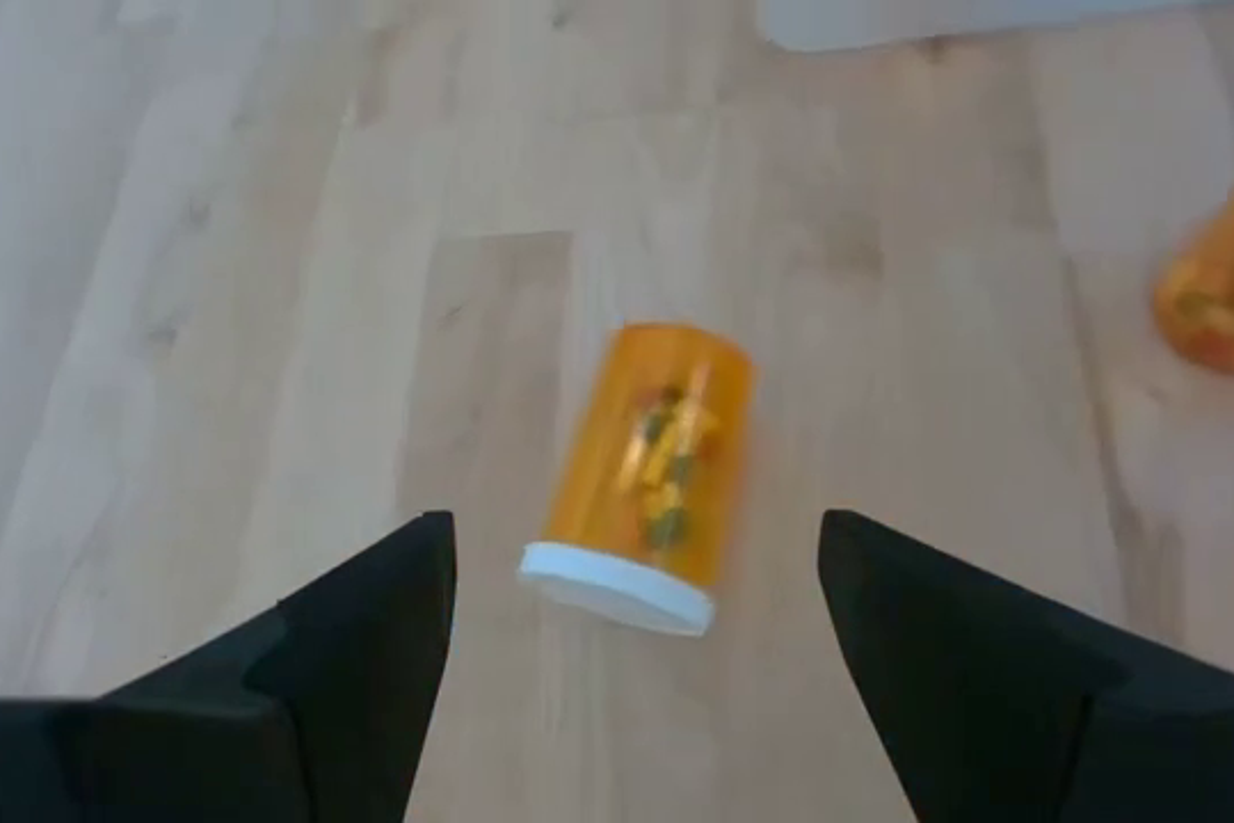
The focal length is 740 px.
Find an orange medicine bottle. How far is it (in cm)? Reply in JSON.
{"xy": [622, 558], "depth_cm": 15.5}
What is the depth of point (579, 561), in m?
0.154
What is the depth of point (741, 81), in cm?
24.4
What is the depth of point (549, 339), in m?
0.225
